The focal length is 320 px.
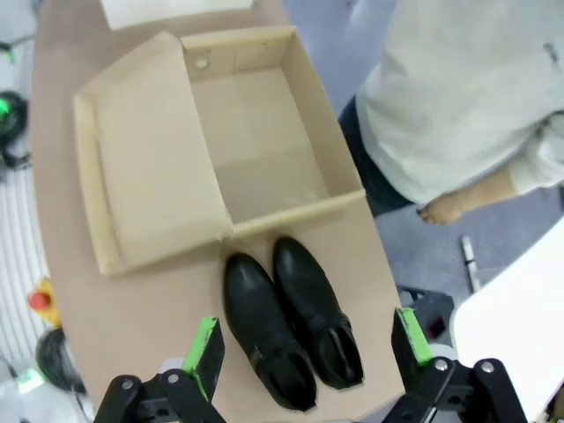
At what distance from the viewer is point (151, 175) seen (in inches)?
17.47

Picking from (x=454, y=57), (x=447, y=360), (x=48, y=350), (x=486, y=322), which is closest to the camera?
(x=447, y=360)

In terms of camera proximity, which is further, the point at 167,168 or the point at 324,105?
the point at 324,105

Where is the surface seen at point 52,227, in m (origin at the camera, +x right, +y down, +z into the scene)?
(-0.395, 0.016, 0.452)

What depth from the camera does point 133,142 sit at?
457mm

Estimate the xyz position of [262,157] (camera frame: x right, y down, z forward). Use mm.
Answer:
(-34, -110, 566)

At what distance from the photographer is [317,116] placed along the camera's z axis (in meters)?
0.536

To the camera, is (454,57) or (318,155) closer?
(454,57)

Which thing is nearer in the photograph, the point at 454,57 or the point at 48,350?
the point at 454,57

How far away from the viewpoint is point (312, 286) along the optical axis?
1.597 ft

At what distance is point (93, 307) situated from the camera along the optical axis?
0.448 m

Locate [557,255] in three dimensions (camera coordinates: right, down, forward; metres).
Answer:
(0.890, 0.118, 0.747)

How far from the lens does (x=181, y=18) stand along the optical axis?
1.937ft

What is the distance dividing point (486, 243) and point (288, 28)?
1923mm

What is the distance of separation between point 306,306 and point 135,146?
14.16 inches

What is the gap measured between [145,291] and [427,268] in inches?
61.51

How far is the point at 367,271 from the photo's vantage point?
0.576m

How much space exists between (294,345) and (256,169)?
0.304 meters

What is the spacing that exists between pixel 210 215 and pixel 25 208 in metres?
0.488

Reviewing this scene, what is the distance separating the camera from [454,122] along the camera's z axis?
1.530ft

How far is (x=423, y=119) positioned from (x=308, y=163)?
0.230 m

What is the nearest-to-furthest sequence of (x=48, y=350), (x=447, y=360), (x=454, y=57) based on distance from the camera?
(x=447, y=360)
(x=454, y=57)
(x=48, y=350)

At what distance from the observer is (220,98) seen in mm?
569
